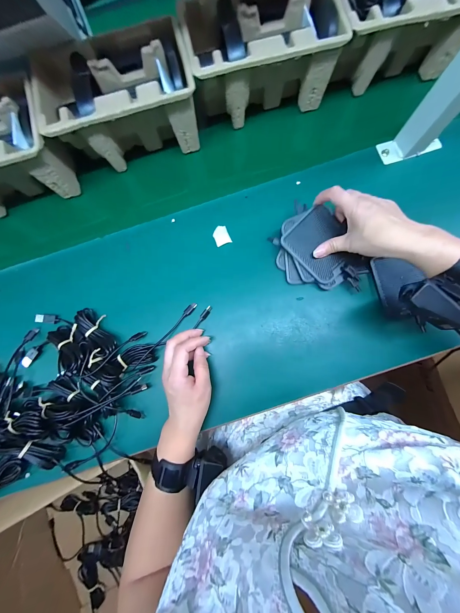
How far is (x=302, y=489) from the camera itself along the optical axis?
20.0cm

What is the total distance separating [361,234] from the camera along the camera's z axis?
11.33 inches

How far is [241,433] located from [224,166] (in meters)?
0.498

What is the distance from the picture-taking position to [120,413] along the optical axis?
34.1cm

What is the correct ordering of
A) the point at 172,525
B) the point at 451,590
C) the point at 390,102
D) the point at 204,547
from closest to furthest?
1. the point at 451,590
2. the point at 204,547
3. the point at 172,525
4. the point at 390,102

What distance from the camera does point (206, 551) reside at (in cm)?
19.0

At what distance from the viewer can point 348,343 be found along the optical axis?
1.162 ft

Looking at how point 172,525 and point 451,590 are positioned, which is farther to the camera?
point 172,525

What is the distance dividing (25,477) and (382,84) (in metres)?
0.881

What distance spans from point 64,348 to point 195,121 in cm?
41.3

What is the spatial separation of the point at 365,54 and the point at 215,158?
0.921 ft

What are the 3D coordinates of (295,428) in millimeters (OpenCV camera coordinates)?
(68, 127, 241)

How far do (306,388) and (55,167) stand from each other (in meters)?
0.514

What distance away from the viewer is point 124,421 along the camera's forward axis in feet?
1.137

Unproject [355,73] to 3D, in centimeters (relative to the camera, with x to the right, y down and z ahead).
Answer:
(21.1, -39.0, 38.9)

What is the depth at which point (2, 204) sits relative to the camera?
16.13 inches

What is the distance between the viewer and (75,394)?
34.1 centimetres

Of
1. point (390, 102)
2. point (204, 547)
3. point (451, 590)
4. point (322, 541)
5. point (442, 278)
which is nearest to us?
point (451, 590)

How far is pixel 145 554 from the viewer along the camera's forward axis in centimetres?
28.2

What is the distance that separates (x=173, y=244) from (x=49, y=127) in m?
0.224

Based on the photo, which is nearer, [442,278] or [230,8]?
[442,278]

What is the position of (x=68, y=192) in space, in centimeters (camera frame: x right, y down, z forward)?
(-28.1, -19.9, 40.4)

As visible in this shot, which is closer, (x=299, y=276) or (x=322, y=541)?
(x=322, y=541)
